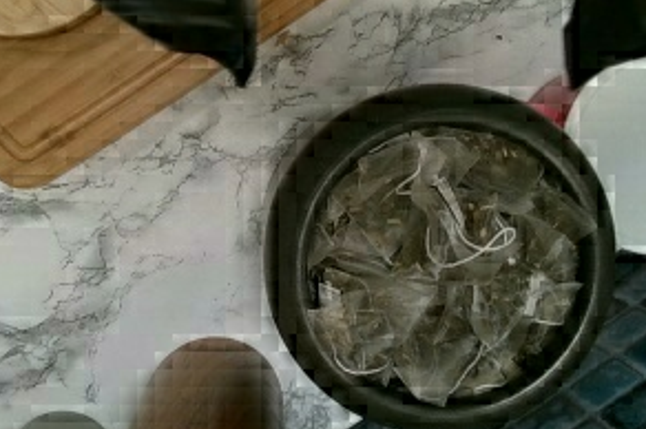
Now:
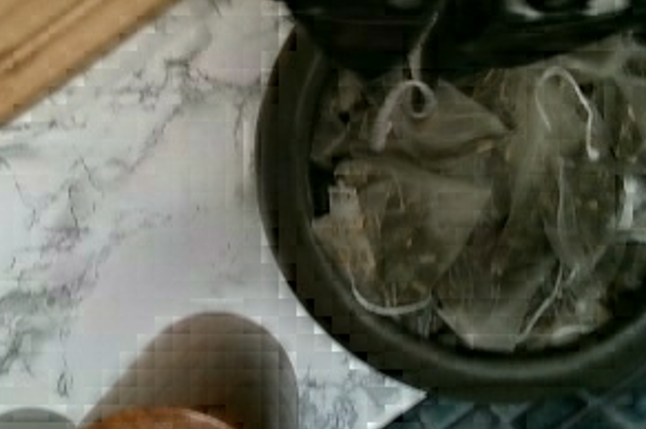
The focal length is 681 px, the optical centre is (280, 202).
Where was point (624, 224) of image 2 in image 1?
[528, 312]
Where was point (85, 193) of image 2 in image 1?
[112, 240]
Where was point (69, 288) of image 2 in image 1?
[97, 316]
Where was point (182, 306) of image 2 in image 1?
[190, 332]
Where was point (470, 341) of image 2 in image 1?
[417, 393]
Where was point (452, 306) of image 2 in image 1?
[404, 365]
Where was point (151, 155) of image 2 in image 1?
[167, 210]
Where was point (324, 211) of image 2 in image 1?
[315, 301]
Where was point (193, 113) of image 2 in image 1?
[203, 177]
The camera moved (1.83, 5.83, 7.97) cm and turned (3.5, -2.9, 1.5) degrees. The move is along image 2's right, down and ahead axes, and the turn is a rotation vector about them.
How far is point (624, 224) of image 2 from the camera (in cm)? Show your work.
Same point in image 1: (528, 312)
Lens distortion: small
Without the rotation = (528, 312) rotated by (-3.5, 2.9, -1.5) degrees = (574, 351)
Disparity in y = 351 - 224 = 127 px
Pixels from centre = 351 - 202 = 149 px
Depth = (focal length * move down - pixels from centre * move ahead) / disparity = (681 * 5.83 - 149 * 7.97) / 127 = (3970.23 - 1187.53) / 127 = 2782.7 / 127 = 21.9 cm
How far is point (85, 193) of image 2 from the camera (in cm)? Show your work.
Same point in image 1: (112, 240)
Lens distortion: small
Without the rotation = (112, 240) rotated by (-3.5, 2.9, -1.5) degrees = (149, 285)
Disparity in y = 285 - 193 = 92 px
Pixels from centre = 285 - 202 = 83 px
Depth = (focal length * move down - pixels from centre * move ahead) / disparity = (681 * 5.83 - 83 * 7.97) / 92 = (3970.23 - 661.51) / 92 = 3308.72 / 92 = 36.0 cm
